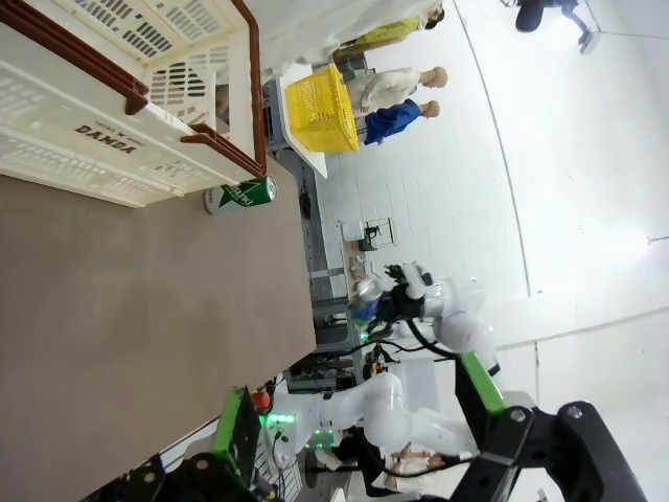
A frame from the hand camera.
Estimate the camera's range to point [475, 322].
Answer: About 79.8 centimeters
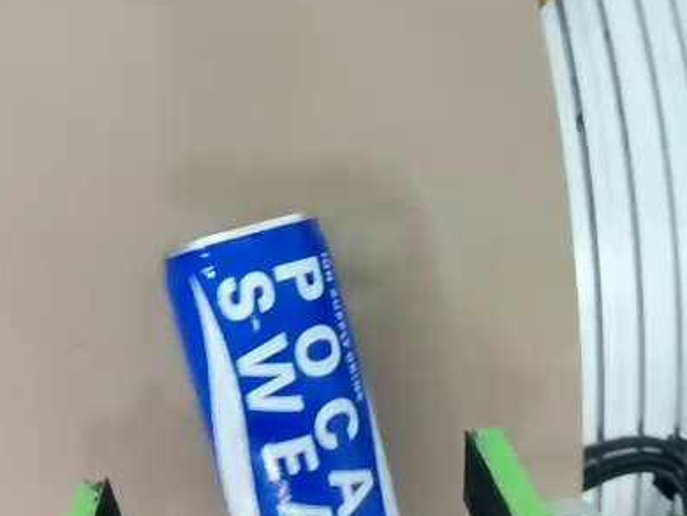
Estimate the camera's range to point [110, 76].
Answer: About 23.8 centimeters
